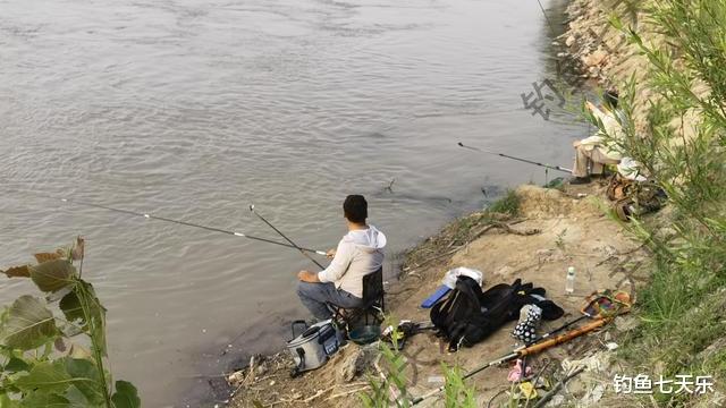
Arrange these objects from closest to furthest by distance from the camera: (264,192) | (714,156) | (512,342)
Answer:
(714,156) → (512,342) → (264,192)

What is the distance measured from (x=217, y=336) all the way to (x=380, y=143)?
732cm

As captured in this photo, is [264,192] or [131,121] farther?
[131,121]

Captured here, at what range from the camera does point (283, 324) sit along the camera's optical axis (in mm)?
7266

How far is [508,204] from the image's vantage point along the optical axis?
8953mm

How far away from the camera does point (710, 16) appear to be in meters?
2.21

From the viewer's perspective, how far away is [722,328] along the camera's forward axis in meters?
3.49

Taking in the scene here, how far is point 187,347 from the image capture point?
22.4ft

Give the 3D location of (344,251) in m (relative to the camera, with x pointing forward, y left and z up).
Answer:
(5.89, 0.18, -0.46)

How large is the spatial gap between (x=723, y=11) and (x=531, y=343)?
3.45m

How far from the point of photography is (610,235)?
23.2 feet

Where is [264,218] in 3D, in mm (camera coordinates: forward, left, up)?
(9883, 1599, -231)

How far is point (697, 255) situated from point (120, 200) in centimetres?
956

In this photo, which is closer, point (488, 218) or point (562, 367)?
point (562, 367)

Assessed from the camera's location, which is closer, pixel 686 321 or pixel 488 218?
pixel 686 321

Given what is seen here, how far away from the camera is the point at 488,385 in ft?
15.6

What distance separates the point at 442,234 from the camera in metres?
9.15

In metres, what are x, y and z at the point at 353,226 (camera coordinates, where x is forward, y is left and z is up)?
(6.00, 0.10, -0.22)

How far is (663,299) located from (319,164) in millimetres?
8481

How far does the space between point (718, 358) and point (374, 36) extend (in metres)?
21.7

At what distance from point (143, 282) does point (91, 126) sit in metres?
6.75

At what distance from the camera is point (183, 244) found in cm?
898

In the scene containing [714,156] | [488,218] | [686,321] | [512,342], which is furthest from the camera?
[488,218]
